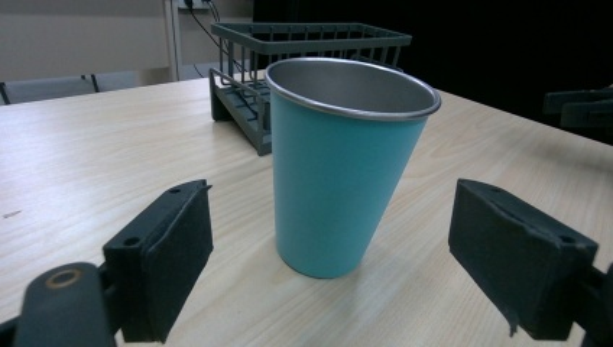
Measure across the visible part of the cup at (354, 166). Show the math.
Physical size ~ 12.4 cm
Edge pixels: (354, 61), (354, 268)
Size in pixels = 268 - 61 = 207 px
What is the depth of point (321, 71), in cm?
18.4
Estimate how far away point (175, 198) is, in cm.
8.5
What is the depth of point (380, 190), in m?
0.153
